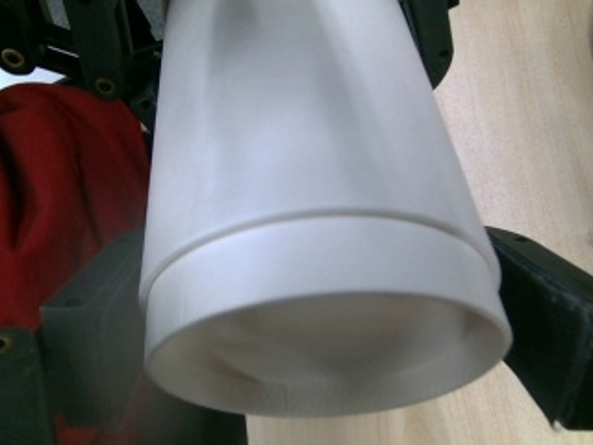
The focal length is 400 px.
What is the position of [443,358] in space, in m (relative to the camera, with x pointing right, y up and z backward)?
(0.026, -0.024, -0.072)

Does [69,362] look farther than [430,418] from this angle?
No

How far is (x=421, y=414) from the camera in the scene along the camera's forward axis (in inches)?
6.47

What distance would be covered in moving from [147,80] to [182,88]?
0.04 metres

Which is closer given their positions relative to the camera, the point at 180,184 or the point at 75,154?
the point at 180,184

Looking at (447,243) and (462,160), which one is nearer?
(447,243)

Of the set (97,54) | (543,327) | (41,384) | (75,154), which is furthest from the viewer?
(75,154)

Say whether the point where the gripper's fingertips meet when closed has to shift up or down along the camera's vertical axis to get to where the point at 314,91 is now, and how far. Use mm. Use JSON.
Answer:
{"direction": "up", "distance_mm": 30}

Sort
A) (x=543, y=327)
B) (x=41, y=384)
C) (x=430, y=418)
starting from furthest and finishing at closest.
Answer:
(x=430, y=418)
(x=543, y=327)
(x=41, y=384)

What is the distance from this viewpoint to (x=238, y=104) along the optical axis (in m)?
0.07

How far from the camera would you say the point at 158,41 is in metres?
0.10

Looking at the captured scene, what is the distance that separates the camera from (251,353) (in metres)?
0.08

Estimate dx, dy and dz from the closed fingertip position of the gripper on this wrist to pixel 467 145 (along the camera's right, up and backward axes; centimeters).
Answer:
(7.1, 4.0, -6.6)

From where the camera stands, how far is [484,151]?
6.93 inches

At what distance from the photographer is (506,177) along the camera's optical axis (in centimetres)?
17.2

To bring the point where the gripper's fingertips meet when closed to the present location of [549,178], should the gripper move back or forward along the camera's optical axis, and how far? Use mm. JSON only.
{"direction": "forward", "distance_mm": 56}

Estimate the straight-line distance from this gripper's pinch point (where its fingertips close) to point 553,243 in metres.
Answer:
0.11

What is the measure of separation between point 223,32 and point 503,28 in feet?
0.51

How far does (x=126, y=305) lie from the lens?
0.240 feet

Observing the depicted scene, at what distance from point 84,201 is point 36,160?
0.04m

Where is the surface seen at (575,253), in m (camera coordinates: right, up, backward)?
(0.109, -0.012, -0.162)

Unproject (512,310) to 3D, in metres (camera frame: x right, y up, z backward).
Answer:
(0.043, -0.018, -0.082)

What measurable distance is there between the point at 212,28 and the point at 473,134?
135 millimetres

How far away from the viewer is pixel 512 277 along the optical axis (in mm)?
81

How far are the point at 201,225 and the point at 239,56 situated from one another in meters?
0.04

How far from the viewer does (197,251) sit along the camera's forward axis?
0.07 metres
